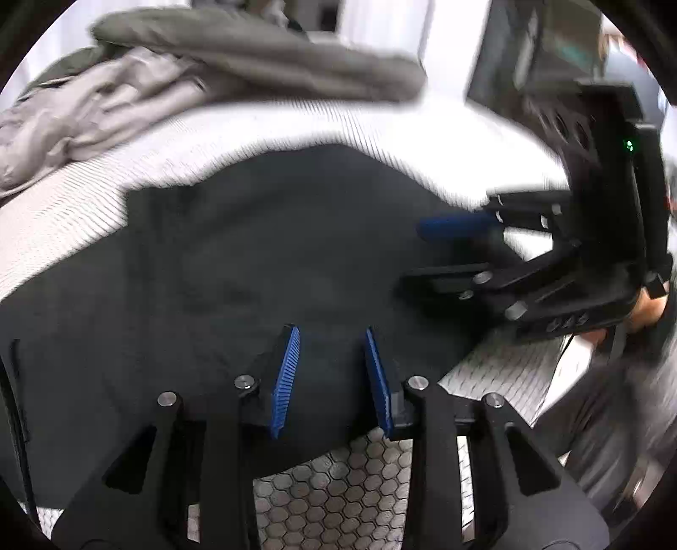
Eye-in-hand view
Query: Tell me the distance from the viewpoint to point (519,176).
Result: Around 16.6 inches.
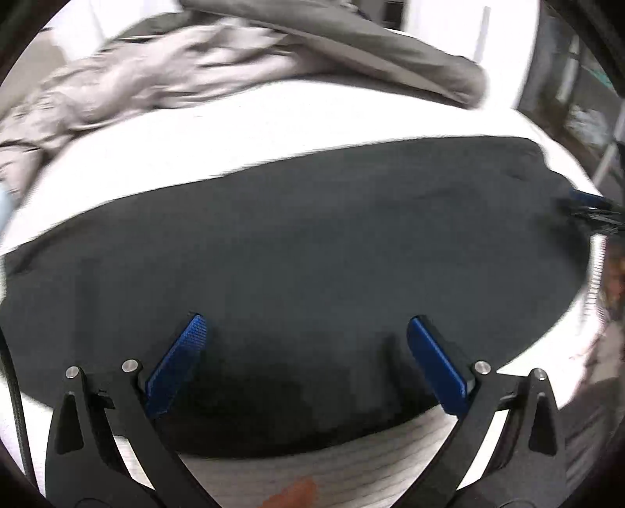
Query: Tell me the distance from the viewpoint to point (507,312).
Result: Around 5.1 inches.
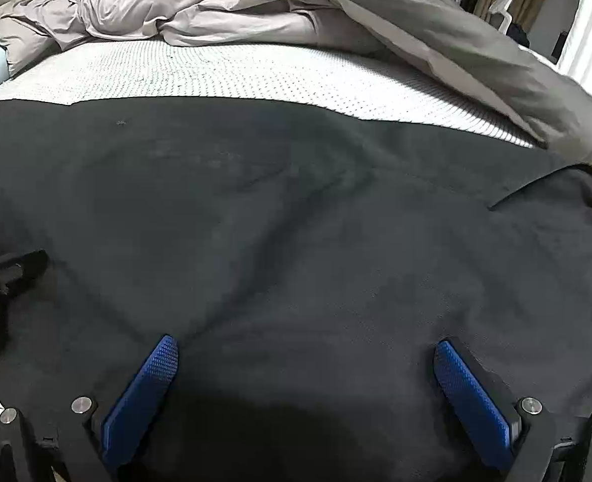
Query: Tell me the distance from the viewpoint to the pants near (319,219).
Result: Around 6.2 inches.
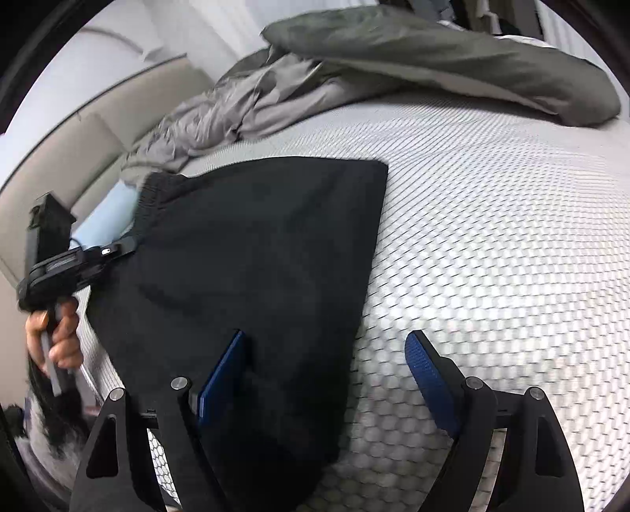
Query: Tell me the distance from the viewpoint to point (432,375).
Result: Around 3.1 inches.
